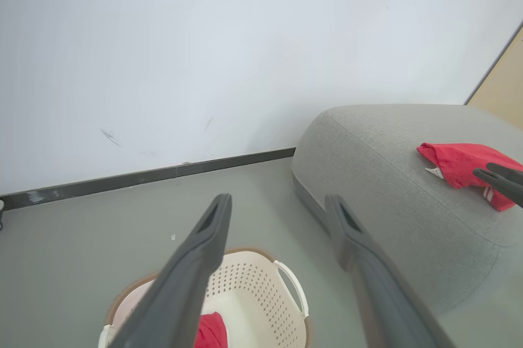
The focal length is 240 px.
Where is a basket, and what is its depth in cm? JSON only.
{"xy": [248, 295], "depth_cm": 52.3}
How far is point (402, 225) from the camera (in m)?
0.475
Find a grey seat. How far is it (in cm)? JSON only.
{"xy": [454, 243], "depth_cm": 41.2}
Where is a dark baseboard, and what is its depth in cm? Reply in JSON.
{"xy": [35, 197], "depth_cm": 57.8}
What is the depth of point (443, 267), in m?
0.425
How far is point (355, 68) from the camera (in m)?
0.902
